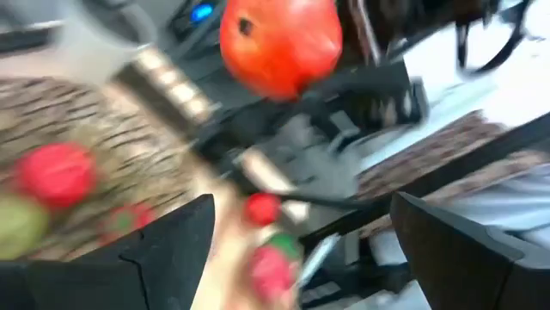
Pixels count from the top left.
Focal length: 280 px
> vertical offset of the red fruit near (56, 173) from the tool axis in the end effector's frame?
7.6 cm down.
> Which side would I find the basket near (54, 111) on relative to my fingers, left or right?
Left.
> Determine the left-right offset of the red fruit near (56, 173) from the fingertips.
27.8 cm to the left.
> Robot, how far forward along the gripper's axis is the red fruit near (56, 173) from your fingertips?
About 20.8 cm.
